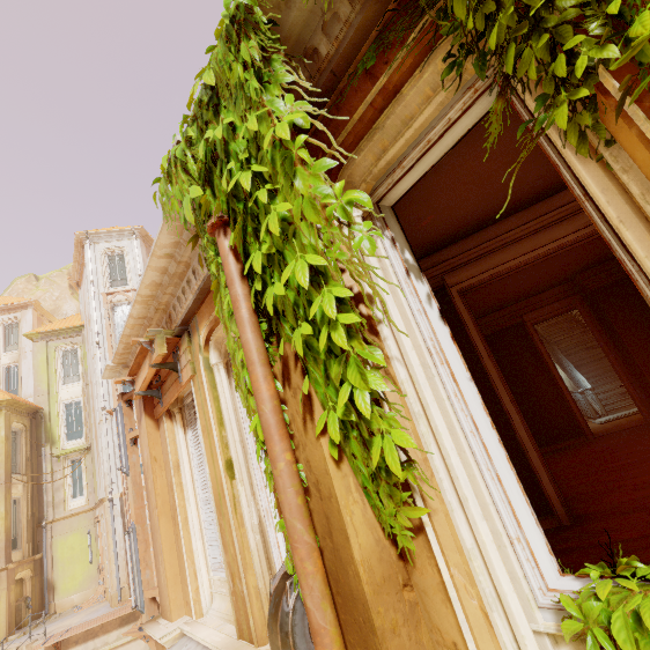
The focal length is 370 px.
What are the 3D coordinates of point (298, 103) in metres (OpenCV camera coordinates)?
(-0.16, -1.40, 2.28)

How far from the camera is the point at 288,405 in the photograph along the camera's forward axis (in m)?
2.65

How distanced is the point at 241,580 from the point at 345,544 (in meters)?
2.77

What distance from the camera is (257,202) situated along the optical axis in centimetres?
258

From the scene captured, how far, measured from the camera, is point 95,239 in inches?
944

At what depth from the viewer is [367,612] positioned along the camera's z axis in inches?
82.7

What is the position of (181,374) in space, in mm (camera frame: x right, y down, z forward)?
(-2148, 725, 5521)

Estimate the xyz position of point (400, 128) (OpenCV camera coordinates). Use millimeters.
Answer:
(495, -1284, 2384)

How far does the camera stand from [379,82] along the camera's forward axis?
2274 millimetres

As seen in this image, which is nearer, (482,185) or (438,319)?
(438,319)

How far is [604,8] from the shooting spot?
1361 millimetres

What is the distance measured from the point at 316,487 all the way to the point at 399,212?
10.4 ft

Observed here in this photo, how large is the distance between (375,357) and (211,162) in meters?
2.06

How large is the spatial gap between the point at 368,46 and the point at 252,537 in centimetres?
475

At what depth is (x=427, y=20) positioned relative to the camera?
1989 mm

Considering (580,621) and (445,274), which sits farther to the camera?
(445,274)

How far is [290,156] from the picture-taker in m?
2.29

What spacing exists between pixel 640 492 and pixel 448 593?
167 inches

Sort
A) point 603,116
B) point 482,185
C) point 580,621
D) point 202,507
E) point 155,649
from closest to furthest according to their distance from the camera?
point 603,116 < point 580,621 < point 482,185 < point 202,507 < point 155,649

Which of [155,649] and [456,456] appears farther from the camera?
[155,649]

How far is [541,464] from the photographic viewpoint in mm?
4651

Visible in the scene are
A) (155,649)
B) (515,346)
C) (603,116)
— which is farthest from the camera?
(515,346)

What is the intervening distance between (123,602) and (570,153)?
22.9 metres
